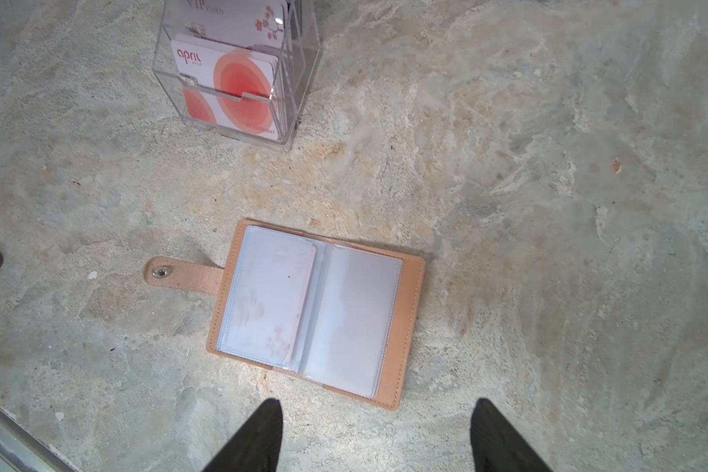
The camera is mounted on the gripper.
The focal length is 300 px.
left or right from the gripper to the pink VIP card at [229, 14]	left
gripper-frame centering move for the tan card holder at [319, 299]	left by 4.5 cm and down by 6.1 cm
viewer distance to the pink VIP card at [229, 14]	22.4 cm
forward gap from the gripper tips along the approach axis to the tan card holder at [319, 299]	13.6 cm
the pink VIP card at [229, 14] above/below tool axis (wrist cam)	up by 12.8 cm
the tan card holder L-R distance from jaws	left by 4.5 cm
